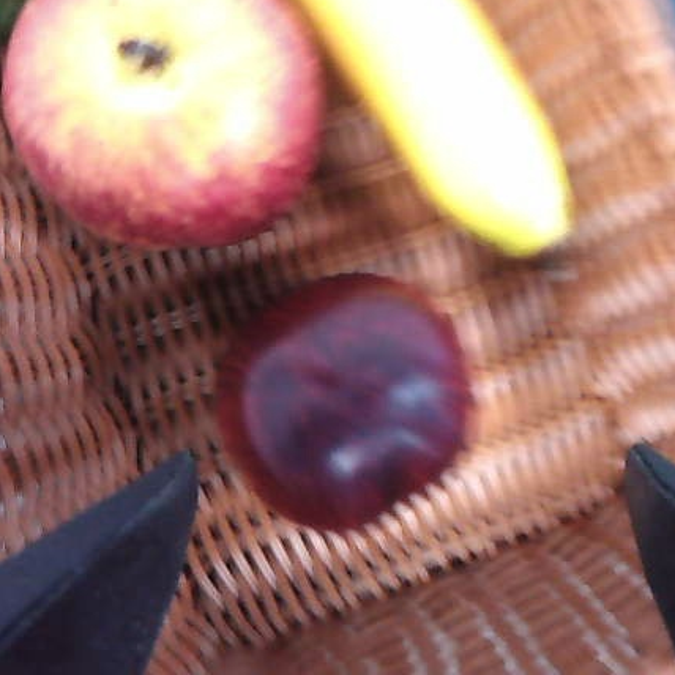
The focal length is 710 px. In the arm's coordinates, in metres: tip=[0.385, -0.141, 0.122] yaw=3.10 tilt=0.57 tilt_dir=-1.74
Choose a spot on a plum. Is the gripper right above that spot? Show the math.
Plum: pixel (344, 399)
Going straight down, the gripper lands at: (407, 464)
Error right in the picture ≈ -0.014 m
Error up in the picture ≈ 0.013 m
Picture right, in the arm's axes = (cos(yaw), sin(yaw)) = (cos(3.10), sin(3.10)) = (-0.999, 0.042)
Picture up, in the arm's axes = (-sin(yaw), cos(yaw)) = (-0.042, -0.999)
Move = error right × picture right + error up × picture up = -0.014 × (-0.999, 0.042) + 0.013 × (-0.042, -0.999) = (0.013, -0.014) m
Goal = tip + move = (0.385, -0.141) + (0.013, -0.014) = (0.398, -0.155) m
Length of the move = √(0.013² + (-0.014)²) = 0.019 m
Lined up (within 0.02 m)? 0.019 < 0.02, so yes
